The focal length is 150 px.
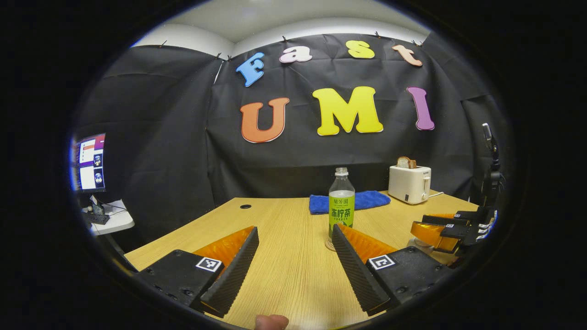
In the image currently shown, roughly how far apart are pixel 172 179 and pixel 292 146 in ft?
2.15

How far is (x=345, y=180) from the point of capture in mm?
302

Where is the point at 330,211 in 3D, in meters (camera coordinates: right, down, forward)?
(0.082, 0.110, 0.303)

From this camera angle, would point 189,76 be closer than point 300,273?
No

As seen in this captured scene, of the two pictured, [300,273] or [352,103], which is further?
[352,103]

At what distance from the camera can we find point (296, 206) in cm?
58.2

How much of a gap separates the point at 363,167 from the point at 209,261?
0.66m

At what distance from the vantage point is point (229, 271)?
62 millimetres

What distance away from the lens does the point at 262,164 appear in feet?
2.35

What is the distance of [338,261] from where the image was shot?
0.22m

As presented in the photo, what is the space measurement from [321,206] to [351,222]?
9.70 inches

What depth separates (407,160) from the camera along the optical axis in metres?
0.48

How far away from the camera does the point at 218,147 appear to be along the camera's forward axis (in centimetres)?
77.5

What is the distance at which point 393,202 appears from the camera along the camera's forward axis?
478mm

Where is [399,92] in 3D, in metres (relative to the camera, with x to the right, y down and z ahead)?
(0.587, -0.479, 0.545)

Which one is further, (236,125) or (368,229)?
(236,125)

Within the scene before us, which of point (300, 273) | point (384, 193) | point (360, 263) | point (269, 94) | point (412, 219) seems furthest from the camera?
point (269, 94)

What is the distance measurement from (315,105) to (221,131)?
0.55 metres

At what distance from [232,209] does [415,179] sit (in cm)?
73.3

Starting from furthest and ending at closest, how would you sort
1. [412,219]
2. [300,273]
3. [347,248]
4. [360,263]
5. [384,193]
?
[384,193] > [412,219] > [300,273] > [347,248] > [360,263]

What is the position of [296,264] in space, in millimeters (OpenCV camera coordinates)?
(7, 210, 225)

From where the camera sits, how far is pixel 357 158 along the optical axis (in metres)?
0.61

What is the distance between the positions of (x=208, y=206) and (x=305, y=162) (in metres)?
0.62
